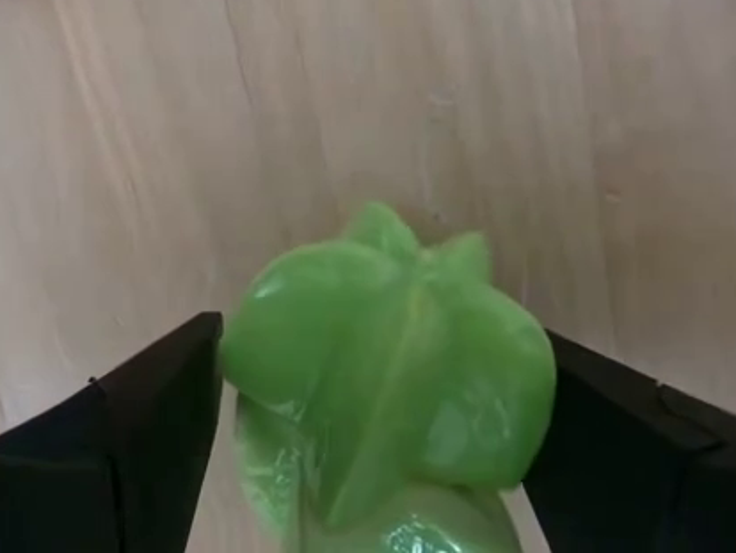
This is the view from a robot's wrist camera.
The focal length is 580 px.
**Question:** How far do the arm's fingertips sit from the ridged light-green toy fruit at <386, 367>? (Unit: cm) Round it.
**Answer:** approximately 3cm

